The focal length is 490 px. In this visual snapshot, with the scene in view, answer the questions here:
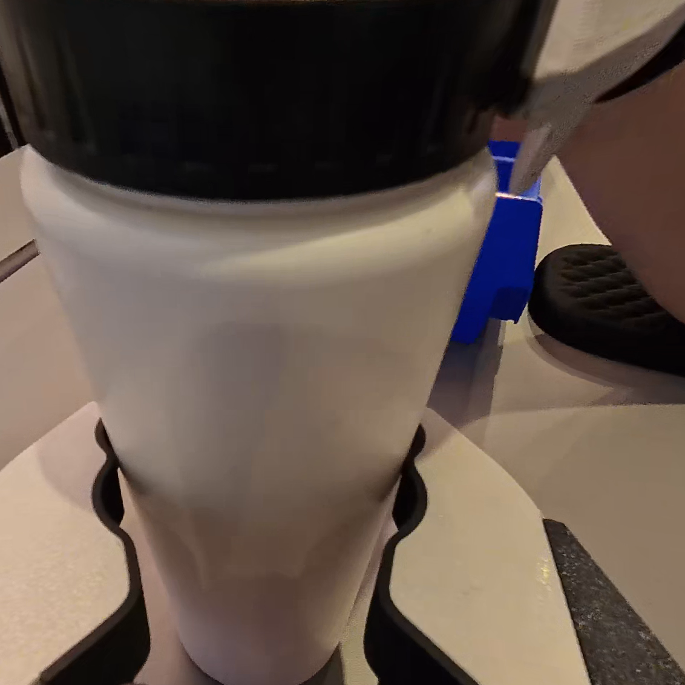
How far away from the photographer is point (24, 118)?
0.057 meters

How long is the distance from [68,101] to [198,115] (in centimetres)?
1.4

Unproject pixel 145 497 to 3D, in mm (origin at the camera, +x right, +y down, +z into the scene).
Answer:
(-41, 32, 91)

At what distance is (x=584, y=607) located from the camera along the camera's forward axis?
0.073 metres

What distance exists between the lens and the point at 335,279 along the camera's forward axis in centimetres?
5.9

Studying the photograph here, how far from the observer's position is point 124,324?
0.062 m

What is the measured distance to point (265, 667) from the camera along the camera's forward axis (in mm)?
128

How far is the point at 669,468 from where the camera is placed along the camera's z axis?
11.31 inches

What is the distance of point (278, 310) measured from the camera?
0.193 feet

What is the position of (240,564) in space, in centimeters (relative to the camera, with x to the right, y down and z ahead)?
(-2.2, 4.7, 9.4)

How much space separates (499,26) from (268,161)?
2.7 cm

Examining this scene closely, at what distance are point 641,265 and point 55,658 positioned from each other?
0.321m

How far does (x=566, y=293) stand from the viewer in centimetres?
38.4

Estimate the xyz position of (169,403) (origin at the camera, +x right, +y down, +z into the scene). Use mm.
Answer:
(-26, 10, 69)

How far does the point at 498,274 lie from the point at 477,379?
2.54 inches

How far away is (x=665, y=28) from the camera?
71mm
